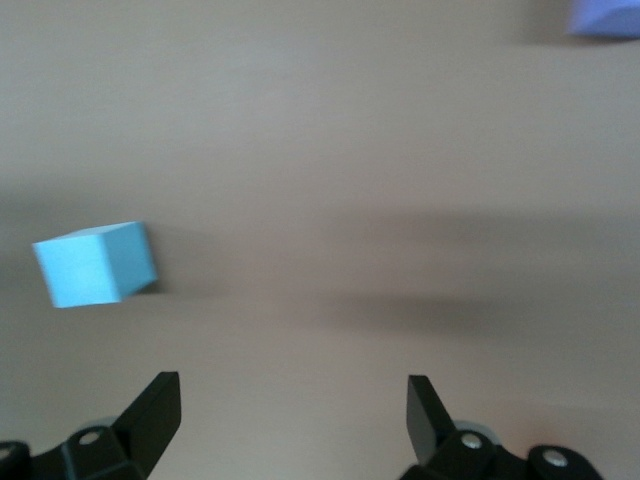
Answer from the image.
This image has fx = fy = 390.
Q1. For the log: distance between the blue block at (x=95, y=264) and pixel (x=407, y=75) in centimetres? Digits only.
A1. 30.3

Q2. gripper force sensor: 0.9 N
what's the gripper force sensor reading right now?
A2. 0.9 N

Q3. From where the camera sits, does the purple block at (x=605, y=18) lie nearer than the blue block at (x=95, y=264)? Return a boolean.
A3. true

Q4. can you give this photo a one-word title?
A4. blocks

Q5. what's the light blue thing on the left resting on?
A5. it's resting on a plain greyish surface.

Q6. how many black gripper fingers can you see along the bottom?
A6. two of them

